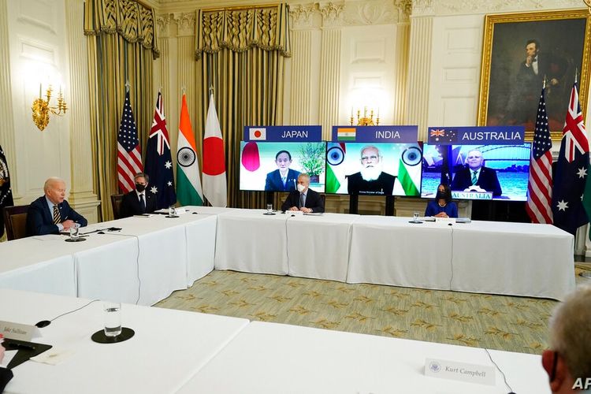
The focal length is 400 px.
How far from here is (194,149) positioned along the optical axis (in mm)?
6855

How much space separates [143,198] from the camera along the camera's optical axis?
5043mm

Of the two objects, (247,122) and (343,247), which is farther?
(247,122)

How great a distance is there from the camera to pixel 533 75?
19.5ft

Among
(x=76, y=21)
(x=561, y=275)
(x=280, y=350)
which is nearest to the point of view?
(x=280, y=350)

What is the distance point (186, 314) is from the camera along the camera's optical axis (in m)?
1.69

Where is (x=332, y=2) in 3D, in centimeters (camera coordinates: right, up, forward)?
(63, 327, 667)

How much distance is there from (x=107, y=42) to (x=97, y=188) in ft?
7.36

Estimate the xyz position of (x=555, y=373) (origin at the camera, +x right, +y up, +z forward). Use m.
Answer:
(0.45, -0.31, 0.69)

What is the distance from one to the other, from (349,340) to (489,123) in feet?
18.8

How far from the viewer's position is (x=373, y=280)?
427 cm

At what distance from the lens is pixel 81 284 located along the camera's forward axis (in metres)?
2.71

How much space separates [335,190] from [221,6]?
12.9ft

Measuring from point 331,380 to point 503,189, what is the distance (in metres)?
5.41

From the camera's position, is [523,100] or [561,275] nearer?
[561,275]

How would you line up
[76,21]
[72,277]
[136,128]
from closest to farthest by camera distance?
[72,277] < [76,21] < [136,128]

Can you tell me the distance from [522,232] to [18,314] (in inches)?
156

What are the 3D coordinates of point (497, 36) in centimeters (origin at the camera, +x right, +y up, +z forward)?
(306, 243, 601)

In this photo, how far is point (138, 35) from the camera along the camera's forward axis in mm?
6762

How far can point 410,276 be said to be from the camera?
415 cm

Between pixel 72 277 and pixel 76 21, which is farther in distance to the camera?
pixel 76 21

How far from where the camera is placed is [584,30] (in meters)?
5.73

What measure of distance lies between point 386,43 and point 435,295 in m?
4.34
